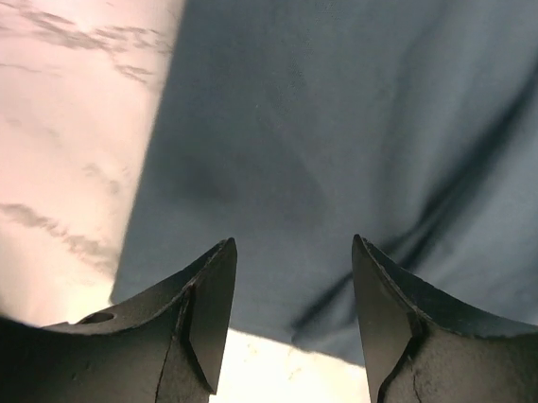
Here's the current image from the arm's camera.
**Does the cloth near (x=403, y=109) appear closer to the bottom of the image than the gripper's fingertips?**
no

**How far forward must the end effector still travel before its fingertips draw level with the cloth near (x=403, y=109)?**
1.9 in

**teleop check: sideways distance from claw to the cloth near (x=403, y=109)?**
right: 1.8 in

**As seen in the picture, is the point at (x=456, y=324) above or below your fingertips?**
below

